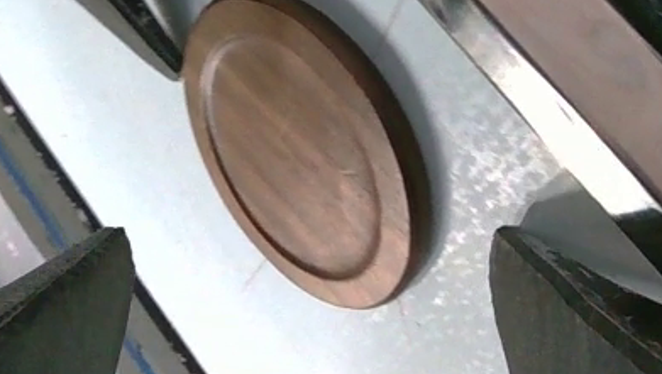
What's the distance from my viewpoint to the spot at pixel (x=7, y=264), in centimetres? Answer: 60.0
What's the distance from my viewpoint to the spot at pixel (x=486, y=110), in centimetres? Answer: 14.0
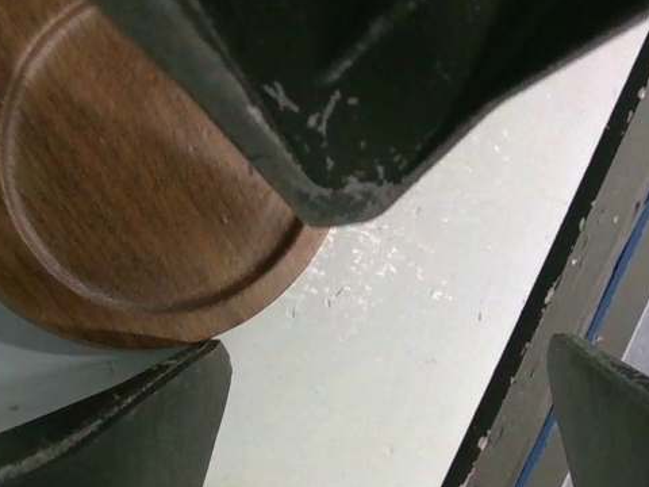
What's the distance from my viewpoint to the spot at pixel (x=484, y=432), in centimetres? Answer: 26.5
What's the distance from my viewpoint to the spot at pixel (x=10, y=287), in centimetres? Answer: 11.4
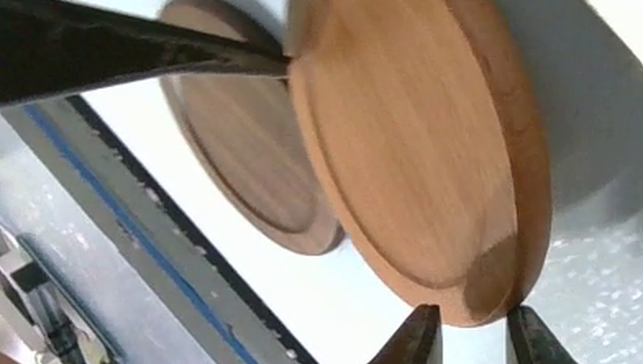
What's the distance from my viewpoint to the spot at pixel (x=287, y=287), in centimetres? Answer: 30.0
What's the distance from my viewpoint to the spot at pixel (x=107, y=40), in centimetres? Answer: 12.7
